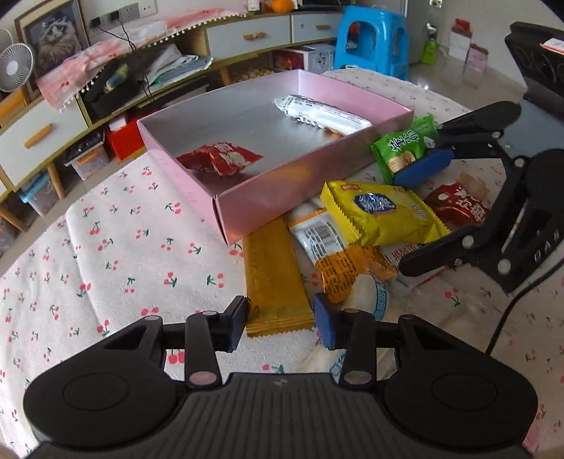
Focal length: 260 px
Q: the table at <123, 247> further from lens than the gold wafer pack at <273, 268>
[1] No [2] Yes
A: 2
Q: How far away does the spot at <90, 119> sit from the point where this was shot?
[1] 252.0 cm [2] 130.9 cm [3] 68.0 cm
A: 3
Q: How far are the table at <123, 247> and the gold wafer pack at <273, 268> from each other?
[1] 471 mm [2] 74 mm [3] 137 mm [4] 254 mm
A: 3
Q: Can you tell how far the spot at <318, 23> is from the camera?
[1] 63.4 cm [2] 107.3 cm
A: 2
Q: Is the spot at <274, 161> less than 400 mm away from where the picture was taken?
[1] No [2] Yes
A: 2
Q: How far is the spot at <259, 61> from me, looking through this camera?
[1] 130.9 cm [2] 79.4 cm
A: 1
